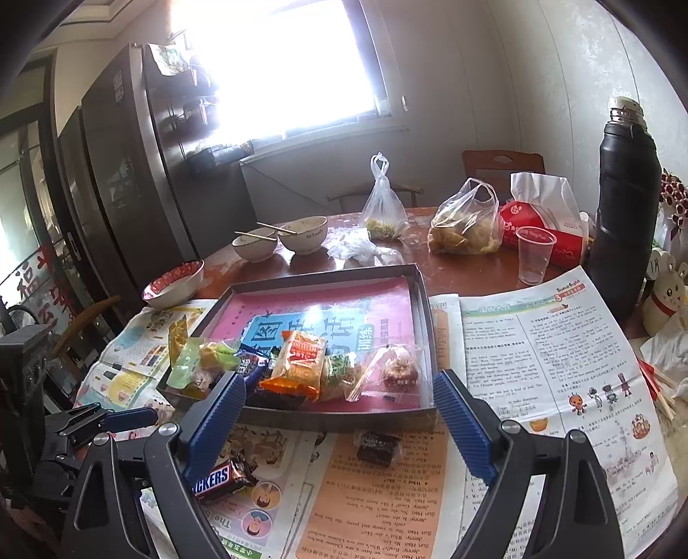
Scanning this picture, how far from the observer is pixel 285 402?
220 millimetres

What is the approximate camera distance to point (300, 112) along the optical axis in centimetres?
115.6

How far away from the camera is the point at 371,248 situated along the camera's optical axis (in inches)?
16.64

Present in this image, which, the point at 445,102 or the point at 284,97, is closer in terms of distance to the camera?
the point at 445,102

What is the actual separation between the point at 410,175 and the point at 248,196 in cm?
89.3

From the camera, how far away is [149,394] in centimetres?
28.9

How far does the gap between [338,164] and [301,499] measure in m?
1.379

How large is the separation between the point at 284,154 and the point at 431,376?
1.383 meters

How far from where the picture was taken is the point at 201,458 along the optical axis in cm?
6.6

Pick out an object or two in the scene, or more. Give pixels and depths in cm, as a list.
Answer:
- small dark wrapped sweet (379,447): 17.5 cm

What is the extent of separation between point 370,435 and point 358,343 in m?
0.123

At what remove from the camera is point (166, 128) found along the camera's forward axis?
719mm

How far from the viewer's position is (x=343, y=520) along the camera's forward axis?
148 mm

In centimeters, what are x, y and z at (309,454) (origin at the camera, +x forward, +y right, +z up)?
(20.3, -2.8, -13.5)

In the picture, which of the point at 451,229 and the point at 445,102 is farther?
the point at 445,102

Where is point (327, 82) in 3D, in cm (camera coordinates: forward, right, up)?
(103.0, -7.5, 114.3)

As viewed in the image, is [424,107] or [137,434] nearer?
[137,434]

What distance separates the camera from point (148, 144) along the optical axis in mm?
657
